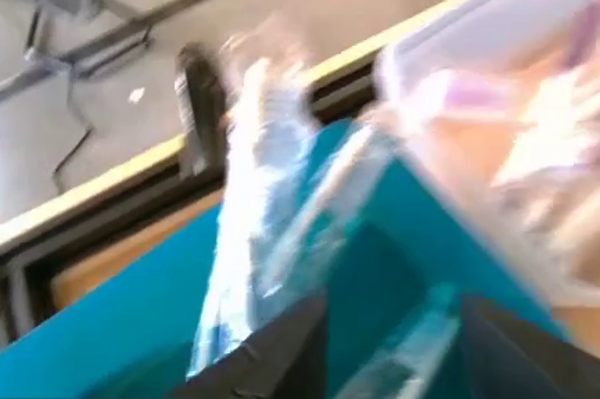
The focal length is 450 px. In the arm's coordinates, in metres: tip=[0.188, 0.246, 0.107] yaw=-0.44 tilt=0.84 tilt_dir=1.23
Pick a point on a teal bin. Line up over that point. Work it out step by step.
Teal bin: pixel (107, 352)
Spot straight below the gripper: (403, 381)
Gap right in the image ≈ -0.112 m
Gap up in the image ≈ 0.007 m
Image right, in the arm's axes = (cos(yaw), sin(yaw)) = (cos(-0.44), sin(-0.44)) = (0.905, -0.426)
Image up, in the arm's axes = (-sin(yaw), cos(yaw)) = (0.426, 0.905)
Move = gap right × image right + gap up × image up = -0.112 × (0.905, -0.426) + 0.007 × (0.426, 0.905) = (-0.098, 0.054) m
Target = tip + move = (0.188, 0.246) + (-0.098, 0.054) = (0.090, 0.300) m
Length of the move = √((-0.098)² + 0.054²) = 0.112 m
Lined up to begin with (within 0.02 m)? 0.112 ≥ 0.02, so no
